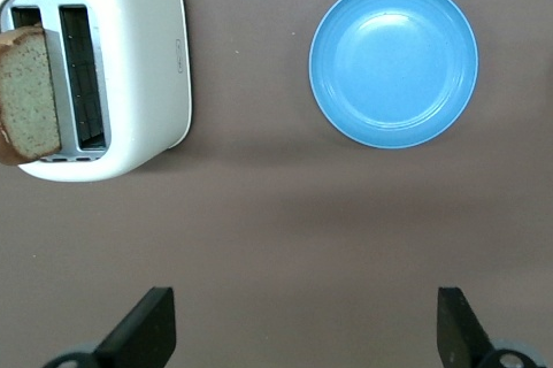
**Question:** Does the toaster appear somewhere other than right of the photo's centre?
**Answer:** Yes.

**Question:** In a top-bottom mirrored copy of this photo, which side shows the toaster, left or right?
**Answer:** Left.

